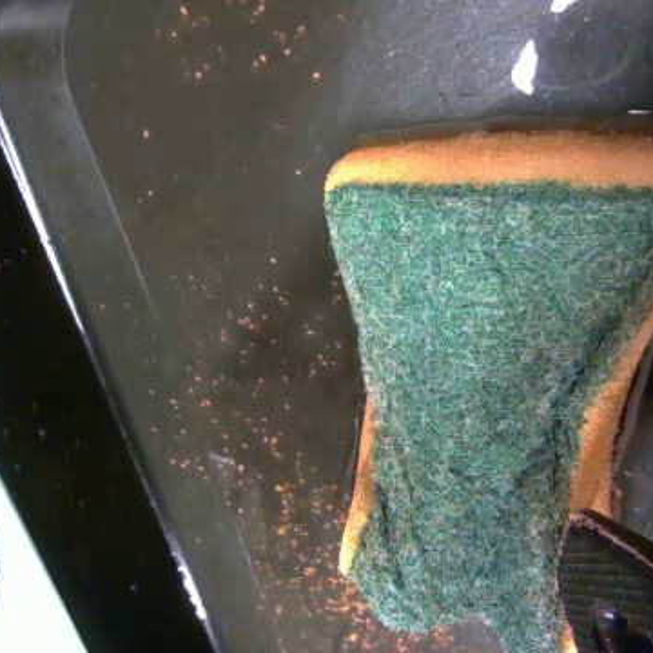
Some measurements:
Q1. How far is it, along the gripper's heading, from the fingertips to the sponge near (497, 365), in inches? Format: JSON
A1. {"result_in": 0.3}

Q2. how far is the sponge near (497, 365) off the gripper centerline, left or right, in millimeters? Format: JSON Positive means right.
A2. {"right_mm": 34}

